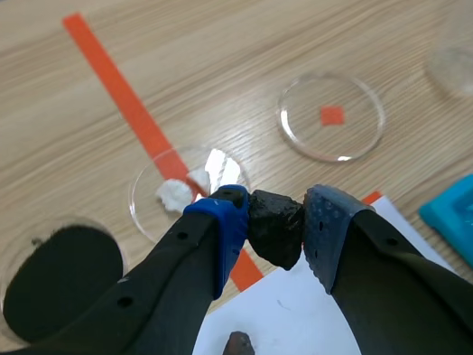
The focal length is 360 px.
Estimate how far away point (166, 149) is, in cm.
29.0
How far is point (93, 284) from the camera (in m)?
0.24
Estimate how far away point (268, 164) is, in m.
0.29
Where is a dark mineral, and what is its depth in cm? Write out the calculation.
Pixel: (275, 216)
Opposite edges: (248, 227), (302, 232)
Apparent span = √((302 − 248)² + (232 − 227)²) = 54 px
Physical span ≈ 2.3 cm
Depth = focal length × physical span ÷ apparent span = 360 × 2.3 ÷ 54 = 15.3 cm
